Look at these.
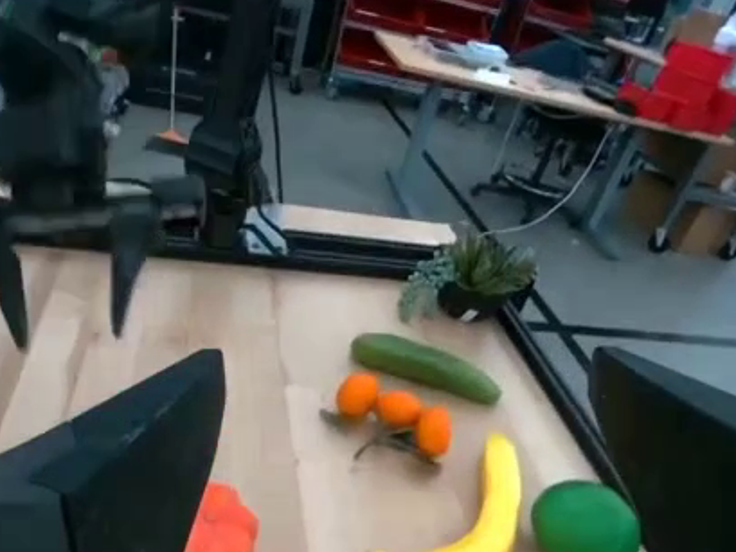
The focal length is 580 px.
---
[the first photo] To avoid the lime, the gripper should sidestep left.
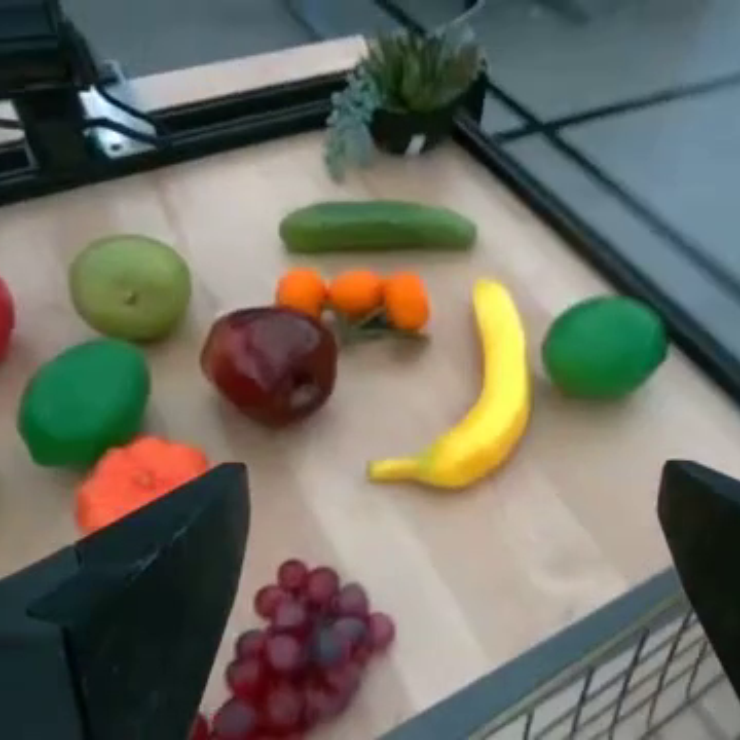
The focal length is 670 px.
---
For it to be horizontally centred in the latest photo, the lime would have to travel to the left.
